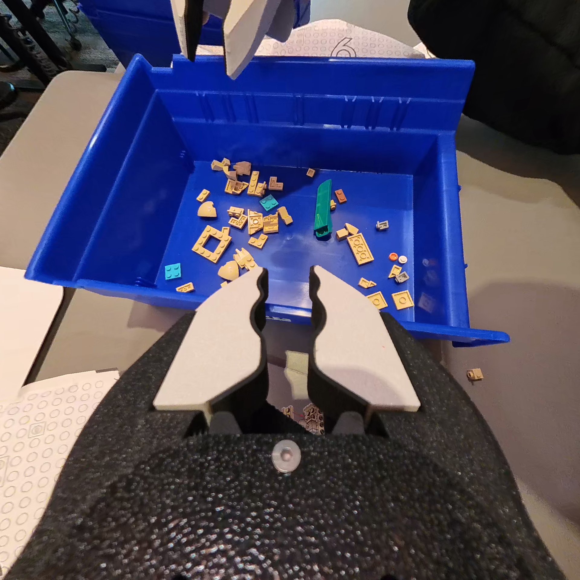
What is the depth value of the point at column 13, row 217?
(a) 47.7cm
(b) 29.4cm
Answer: (b) 29.4cm
For this image, determine the depth of the point at column 524, row 194.
(a) 26.3cm
(b) 38.0cm
Answer: (a) 26.3cm
the depth at the point at column 150, row 154?
(a) 23.3cm
(b) 81.0cm
(c) 12.5cm
(d) 43.4cm
Answer: (a) 23.3cm
Quick one: the point at column 75, row 176 nearer the lens than the point at column 301, row 117?
(a) No
(b) Yes
Answer: (b) Yes
Work out whether the point at column 167, row 128 or the point at column 557, row 494 is the more distant one.
(a) the point at column 167, row 128
(b) the point at column 557, row 494
Answer: (a) the point at column 167, row 128
Find the real distance, not the image one, between the point at column 301, row 117 and the point at column 167, row 128.
(a) 13.8cm
(b) 29.6cm
Answer: (a) 13.8cm
